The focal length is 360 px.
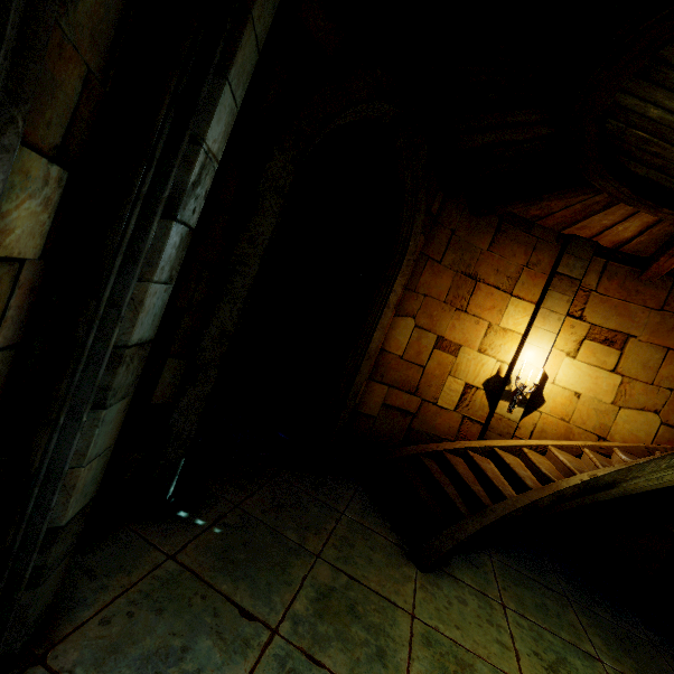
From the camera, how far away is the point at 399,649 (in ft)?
10.7

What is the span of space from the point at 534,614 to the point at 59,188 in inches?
250

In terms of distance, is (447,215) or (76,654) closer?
(76,654)

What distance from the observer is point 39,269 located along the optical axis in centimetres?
159

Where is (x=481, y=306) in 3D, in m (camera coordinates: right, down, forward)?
(2.86, -0.62, 7.09)

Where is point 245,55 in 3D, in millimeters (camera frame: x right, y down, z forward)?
(-499, -1543, 1938)

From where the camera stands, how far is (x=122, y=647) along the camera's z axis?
2406 mm

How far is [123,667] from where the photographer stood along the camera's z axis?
2.30 m

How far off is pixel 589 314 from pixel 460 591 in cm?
543

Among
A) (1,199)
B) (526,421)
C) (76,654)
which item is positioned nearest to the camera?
(1,199)

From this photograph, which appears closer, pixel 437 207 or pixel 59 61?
pixel 59 61

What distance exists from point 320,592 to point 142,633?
5.35 ft

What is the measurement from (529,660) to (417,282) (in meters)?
5.26

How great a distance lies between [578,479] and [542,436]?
2576mm

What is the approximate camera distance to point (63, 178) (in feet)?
4.92

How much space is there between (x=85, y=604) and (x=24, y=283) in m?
2.44

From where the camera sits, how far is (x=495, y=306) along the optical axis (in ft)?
23.3

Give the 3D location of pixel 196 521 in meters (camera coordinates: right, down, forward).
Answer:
(-1.49, 1.95, 3.82)

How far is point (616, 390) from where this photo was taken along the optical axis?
261 inches

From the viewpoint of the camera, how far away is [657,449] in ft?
19.3

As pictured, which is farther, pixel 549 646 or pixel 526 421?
pixel 526 421

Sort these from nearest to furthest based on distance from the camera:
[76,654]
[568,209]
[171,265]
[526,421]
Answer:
[171,265], [76,654], [568,209], [526,421]

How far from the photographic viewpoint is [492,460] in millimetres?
6741
